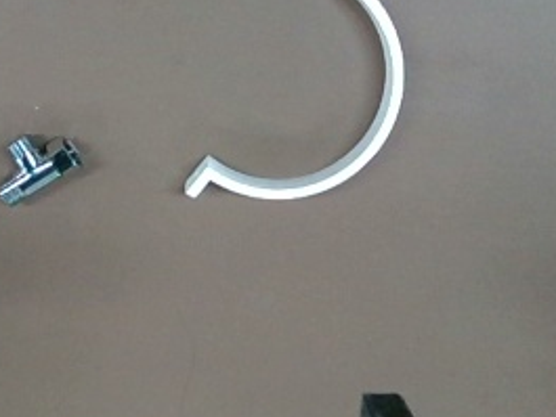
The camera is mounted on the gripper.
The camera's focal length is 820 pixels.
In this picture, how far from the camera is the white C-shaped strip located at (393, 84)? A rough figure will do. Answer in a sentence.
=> It's roughly 54 centimeters from the lens.
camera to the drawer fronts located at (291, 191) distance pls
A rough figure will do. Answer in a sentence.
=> I can't spot any drawer fronts.
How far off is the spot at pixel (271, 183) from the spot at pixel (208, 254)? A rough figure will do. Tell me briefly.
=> Somewhere around 7 centimeters.
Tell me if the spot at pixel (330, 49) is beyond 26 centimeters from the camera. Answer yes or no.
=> Yes.
